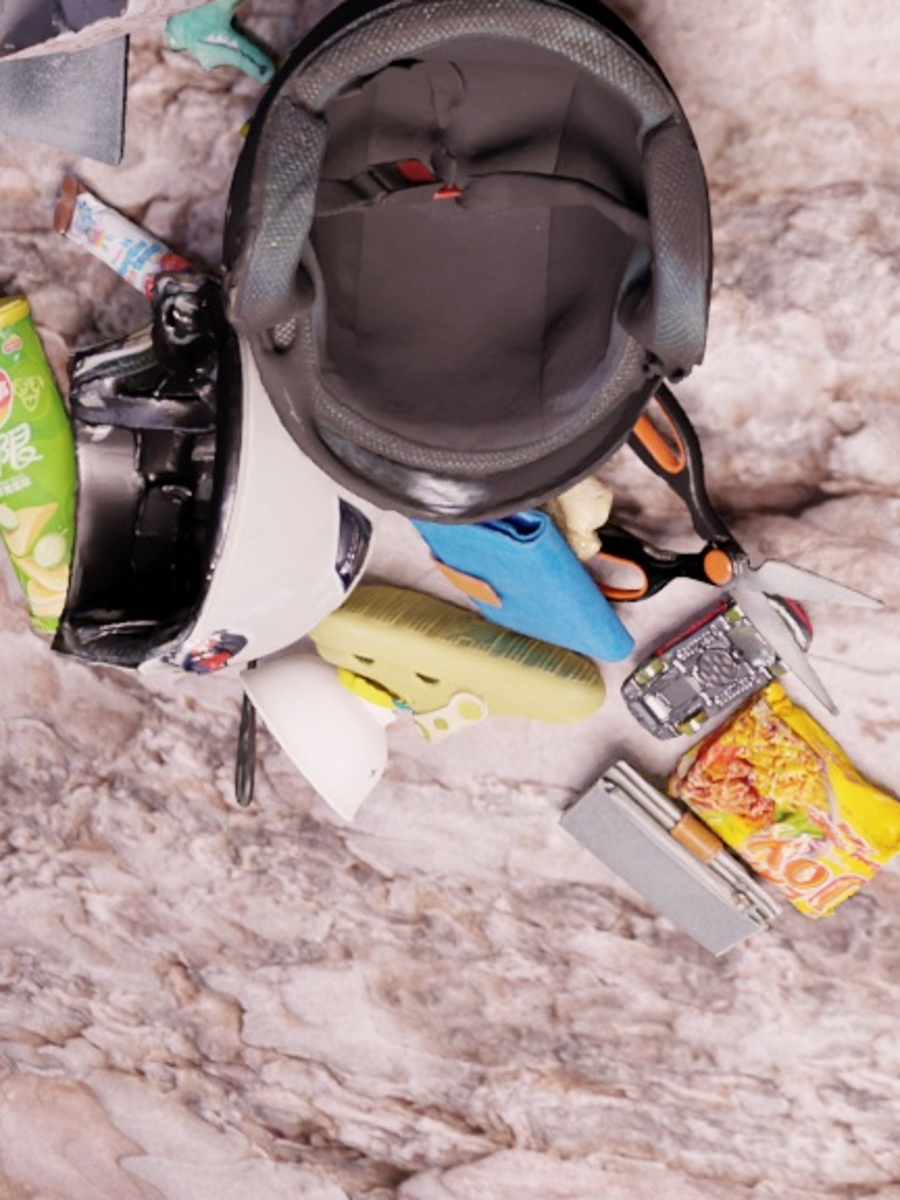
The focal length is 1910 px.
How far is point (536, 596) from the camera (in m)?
1.06
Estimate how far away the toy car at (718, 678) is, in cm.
109.1
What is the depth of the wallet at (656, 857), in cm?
115.3
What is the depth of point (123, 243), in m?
1.15
